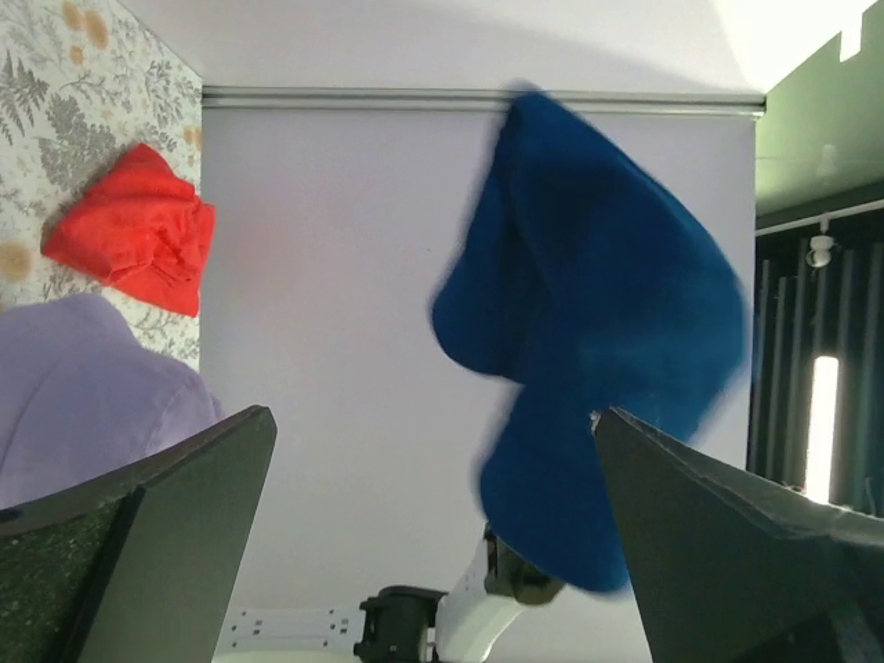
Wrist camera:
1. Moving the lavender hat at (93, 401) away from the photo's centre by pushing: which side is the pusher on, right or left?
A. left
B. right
B. right
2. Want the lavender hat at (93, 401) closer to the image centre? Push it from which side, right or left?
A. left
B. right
A. left
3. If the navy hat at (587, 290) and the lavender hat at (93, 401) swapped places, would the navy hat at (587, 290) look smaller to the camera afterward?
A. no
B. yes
B. yes
